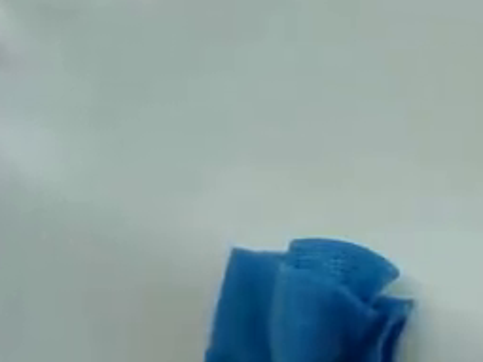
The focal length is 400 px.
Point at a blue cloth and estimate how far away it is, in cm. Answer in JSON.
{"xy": [307, 321], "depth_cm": 10.5}
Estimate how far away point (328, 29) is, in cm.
17.8
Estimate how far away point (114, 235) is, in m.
0.187
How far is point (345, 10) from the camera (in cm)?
17.8
